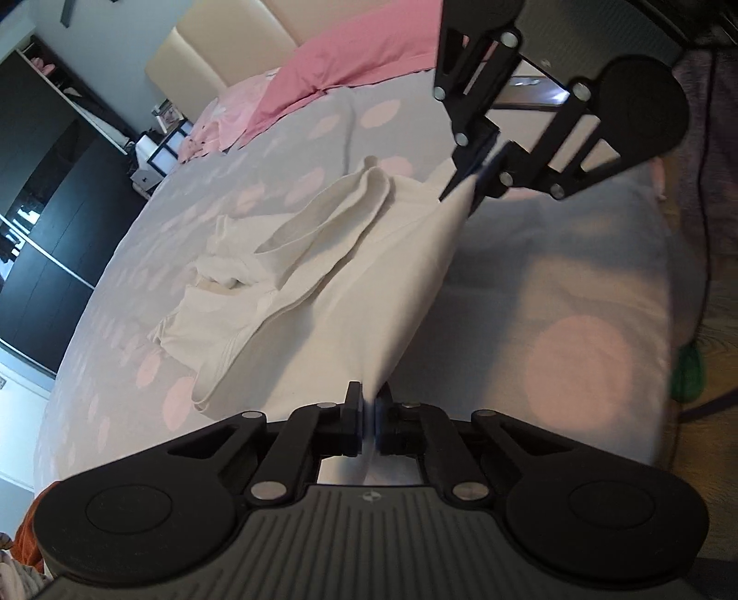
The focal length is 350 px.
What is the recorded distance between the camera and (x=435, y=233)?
0.162m

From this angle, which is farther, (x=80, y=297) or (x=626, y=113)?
(x=80, y=297)

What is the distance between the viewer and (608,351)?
0.172 metres

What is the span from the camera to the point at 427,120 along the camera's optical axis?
0.391 metres

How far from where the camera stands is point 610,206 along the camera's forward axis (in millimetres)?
213

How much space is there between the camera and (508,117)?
320 mm

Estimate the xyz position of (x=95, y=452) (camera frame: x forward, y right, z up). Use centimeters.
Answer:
(44.4, -51.7, -27.0)

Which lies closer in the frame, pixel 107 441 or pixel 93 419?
pixel 107 441

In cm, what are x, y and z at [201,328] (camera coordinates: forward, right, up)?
(37.6, -20.4, -2.5)

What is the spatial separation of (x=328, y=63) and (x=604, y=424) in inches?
32.39

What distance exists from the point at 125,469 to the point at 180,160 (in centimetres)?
163.3

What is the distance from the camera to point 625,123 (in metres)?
0.094

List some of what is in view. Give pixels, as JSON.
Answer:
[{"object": "cream garment", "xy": [350, 286]}]

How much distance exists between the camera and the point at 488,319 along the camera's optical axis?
223 millimetres

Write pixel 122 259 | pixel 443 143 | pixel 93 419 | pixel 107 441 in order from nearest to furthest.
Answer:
pixel 443 143 → pixel 107 441 → pixel 93 419 → pixel 122 259

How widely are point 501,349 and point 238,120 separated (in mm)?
1073

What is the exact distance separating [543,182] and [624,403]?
13.1 cm

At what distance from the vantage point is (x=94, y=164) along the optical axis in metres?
1.679
